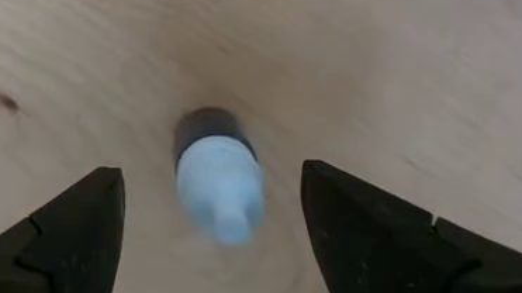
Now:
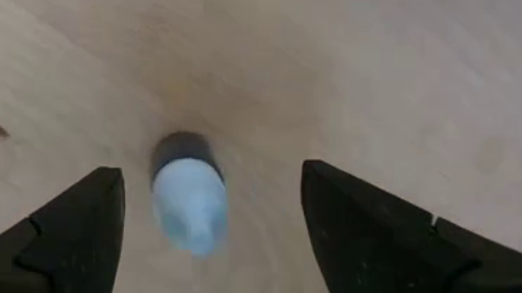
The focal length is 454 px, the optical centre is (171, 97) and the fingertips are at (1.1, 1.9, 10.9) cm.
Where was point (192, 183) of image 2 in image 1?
[220, 164]
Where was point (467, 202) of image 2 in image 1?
out of view
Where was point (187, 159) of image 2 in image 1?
[216, 137]
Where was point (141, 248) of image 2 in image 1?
[165, 234]
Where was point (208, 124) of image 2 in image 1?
[238, 99]
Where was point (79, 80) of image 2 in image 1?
[95, 49]
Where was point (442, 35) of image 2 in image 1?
[508, 2]
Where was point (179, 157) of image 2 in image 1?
[206, 135]
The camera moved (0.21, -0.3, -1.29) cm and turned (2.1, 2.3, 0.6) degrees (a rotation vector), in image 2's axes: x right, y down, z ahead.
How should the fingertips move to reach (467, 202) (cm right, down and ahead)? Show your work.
Same point in image 1: out of view, so can't triangulate
Depth by eye ~ 14.5 cm
Right of the camera ~ 9.6 cm
Down from the camera ~ 3.4 cm
From the fingertips = (right, down, depth) - fingertips = (9.6, 3.4, 14.5) - (1.1, 1.9, 10.9) = (8.5, 1.5, 3.6) cm
Between the fingers? no
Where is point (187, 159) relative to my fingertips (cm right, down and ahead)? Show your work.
Same point in image 1: (216, 137)
Lens distortion: small
With the camera's turn undone = (216, 137) rotated by (-2.1, -2.3, -0.6) degrees = (198, 153)
Parallax in x = 198 - 187 = 11 px
Pixels from centre = 198 - 171 = 27 px
Depth = (focal length * move right - pixels from centre * move ahead) / parallax = (454 * 0.21 - 27 * (-1.29)) / 11 = (95.34 - (-34.83)) / 11 = 130.17 / 11 = 11.8 cm
Right of the camera = (x - centre x) * depth / focal length = (187 - 171) * 11.8 / 454 = 0.4 cm
Down from the camera = (y - centre y) * depth / focal length = (159 - 97) * 11.8 / 454 = 1.6 cm
From the fingertips = (right, down, depth) - fingertips = (0.4, 1.6, 11.8) - (1.1, 1.9, 10.9) = (-0.7, -0.3, 0.9) cm
Between the fingers? maybe
